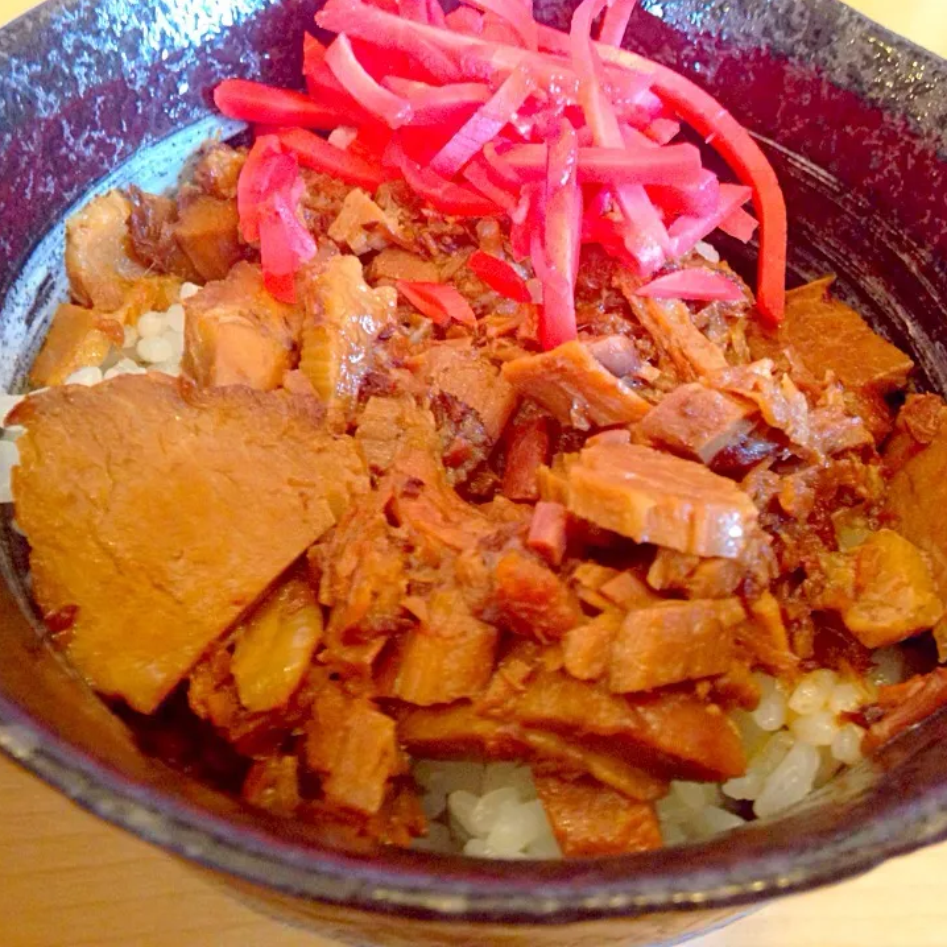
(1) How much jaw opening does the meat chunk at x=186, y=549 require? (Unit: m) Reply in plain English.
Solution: Something like 0.03 metres.
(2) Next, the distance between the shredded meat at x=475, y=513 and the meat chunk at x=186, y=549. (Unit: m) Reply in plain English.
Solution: 0.03 metres
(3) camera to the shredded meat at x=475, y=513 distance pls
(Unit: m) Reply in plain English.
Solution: The shredded meat at x=475, y=513 sits about 0.13 metres away.
